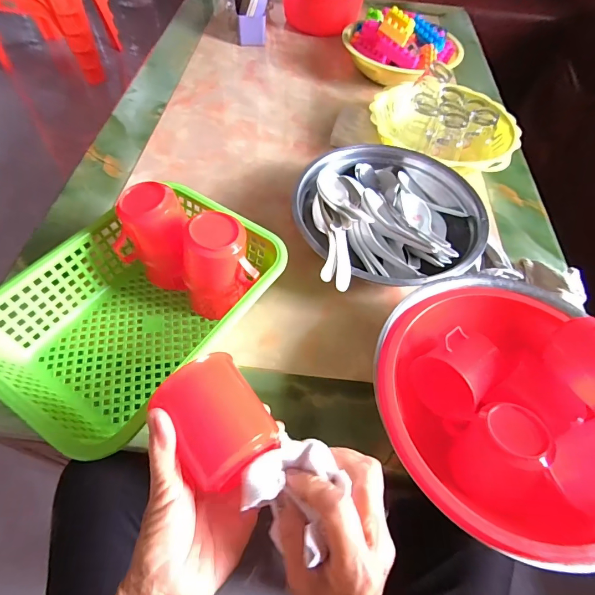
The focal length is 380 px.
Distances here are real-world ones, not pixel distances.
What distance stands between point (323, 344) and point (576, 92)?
1308mm

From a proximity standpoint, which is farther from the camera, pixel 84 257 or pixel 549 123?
pixel 549 123

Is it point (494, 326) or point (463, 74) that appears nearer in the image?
point (494, 326)

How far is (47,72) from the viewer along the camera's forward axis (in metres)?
1.83

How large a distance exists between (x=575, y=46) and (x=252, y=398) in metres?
1.85

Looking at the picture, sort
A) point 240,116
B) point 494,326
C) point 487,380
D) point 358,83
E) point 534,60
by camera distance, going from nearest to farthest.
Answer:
point 487,380, point 494,326, point 240,116, point 358,83, point 534,60

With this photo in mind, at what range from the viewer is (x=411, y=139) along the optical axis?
687 mm

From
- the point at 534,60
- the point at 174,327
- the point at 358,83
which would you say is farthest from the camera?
the point at 534,60

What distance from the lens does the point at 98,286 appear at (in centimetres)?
48.1

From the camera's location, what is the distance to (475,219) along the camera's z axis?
0.52 meters

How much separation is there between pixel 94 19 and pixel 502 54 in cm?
218.7

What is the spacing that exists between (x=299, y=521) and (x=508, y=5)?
2.06 metres

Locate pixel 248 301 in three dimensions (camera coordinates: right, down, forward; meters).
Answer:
(-0.052, 0.004, 0.408)

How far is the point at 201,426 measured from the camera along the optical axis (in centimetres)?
26.3

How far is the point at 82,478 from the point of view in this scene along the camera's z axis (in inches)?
18.04

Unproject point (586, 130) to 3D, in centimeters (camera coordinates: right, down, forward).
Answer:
(86.7, -50.1, 114.5)

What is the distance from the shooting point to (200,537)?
0.25 m

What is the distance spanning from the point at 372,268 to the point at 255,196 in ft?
0.79

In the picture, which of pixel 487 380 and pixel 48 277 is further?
pixel 48 277

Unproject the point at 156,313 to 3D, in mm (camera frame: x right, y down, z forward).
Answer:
(-177, 20, 479)

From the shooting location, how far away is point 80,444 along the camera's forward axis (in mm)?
319

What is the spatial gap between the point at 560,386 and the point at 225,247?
1.206 feet

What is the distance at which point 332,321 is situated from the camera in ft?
1.59
